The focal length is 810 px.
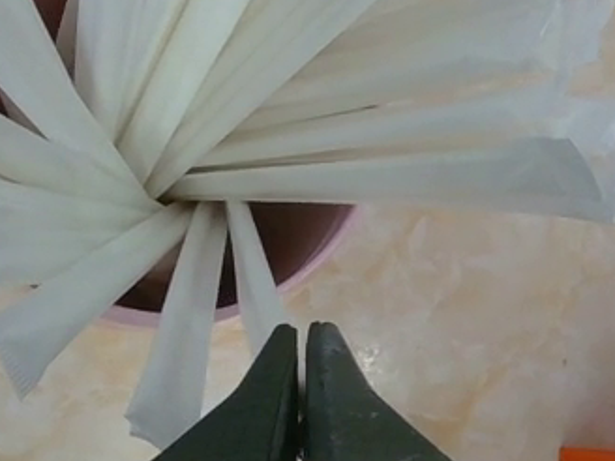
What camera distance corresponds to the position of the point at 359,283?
0.375 m

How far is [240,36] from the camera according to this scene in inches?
7.12

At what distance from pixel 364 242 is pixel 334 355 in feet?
0.835

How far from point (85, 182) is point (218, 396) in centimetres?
18.5

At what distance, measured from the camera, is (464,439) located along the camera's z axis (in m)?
0.381

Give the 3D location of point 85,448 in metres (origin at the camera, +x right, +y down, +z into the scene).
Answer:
(-0.092, 0.090, 0.332)

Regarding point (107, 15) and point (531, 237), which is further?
point (531, 237)

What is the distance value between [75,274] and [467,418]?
0.264 metres

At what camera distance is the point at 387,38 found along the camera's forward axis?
0.182 meters

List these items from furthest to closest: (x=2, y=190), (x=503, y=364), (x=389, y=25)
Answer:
(x=503, y=364) → (x=389, y=25) → (x=2, y=190)

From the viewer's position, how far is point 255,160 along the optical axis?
196 mm

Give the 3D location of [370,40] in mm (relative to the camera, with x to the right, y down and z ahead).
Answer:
(14, -43, 184)

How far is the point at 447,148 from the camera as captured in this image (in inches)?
6.79

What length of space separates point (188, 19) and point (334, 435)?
0.115 metres

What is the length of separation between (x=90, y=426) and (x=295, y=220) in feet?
0.541

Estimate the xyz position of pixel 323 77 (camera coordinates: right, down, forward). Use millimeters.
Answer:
(4, -35, 189)

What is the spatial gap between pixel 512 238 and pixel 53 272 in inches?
11.05

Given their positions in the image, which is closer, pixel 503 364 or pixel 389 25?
pixel 389 25

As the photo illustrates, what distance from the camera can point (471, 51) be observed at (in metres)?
0.167

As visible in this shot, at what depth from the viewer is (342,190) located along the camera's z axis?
0.601ft

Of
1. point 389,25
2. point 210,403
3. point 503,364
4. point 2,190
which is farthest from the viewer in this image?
point 503,364

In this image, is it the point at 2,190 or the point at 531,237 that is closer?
the point at 2,190

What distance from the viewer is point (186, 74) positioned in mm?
185
